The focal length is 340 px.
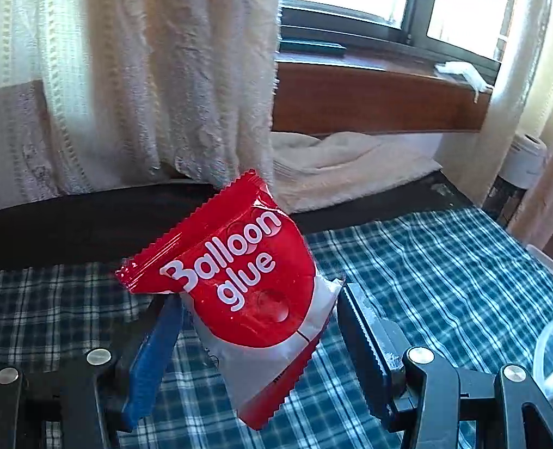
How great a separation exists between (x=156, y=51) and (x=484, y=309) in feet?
1.40

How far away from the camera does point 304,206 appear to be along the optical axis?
420mm

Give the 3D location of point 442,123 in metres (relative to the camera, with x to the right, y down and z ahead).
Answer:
(0.340, -0.200, 0.600)

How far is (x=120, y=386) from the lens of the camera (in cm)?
6.8

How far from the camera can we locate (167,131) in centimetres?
28.8

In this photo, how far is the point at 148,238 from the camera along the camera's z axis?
349 mm

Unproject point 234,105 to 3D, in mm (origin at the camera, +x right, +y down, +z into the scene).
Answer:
(-37, -106, 284)

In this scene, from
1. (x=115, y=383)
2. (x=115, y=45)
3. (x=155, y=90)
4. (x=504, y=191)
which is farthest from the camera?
(x=504, y=191)

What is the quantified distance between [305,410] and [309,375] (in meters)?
0.03

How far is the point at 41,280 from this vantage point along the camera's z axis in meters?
0.28

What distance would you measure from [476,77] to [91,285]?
746mm

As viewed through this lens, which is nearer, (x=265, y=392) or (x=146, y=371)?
(x=146, y=371)

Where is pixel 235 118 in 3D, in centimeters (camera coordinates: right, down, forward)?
(-3.7, -9.7, 29.6)

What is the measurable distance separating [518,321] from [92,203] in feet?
1.77

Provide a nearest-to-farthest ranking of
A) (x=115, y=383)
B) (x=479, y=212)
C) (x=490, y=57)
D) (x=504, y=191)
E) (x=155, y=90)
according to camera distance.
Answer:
1. (x=115, y=383)
2. (x=155, y=90)
3. (x=479, y=212)
4. (x=504, y=191)
5. (x=490, y=57)

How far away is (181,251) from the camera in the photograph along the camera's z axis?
105 millimetres

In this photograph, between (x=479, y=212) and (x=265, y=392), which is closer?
(x=265, y=392)

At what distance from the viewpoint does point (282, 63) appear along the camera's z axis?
0.38 m

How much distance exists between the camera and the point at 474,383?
0.07 m

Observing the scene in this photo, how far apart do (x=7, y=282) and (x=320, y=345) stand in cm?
32.0

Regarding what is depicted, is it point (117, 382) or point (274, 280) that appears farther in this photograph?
point (274, 280)

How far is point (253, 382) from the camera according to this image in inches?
3.97

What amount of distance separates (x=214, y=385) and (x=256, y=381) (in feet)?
0.54
